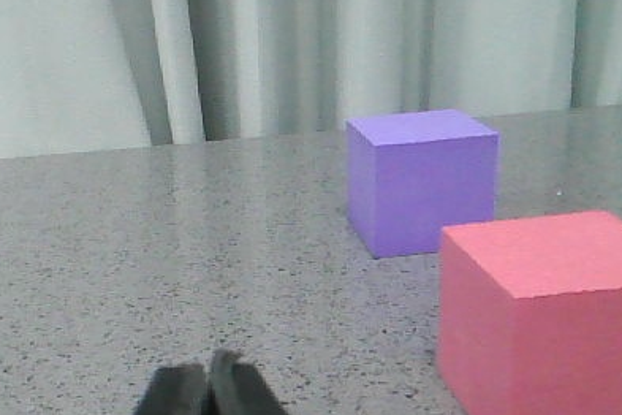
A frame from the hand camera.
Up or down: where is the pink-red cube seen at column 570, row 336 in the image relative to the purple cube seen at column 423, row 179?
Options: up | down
down
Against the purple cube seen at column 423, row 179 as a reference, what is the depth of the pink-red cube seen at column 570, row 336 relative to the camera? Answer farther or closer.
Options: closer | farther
closer
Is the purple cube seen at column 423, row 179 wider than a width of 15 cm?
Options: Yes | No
No
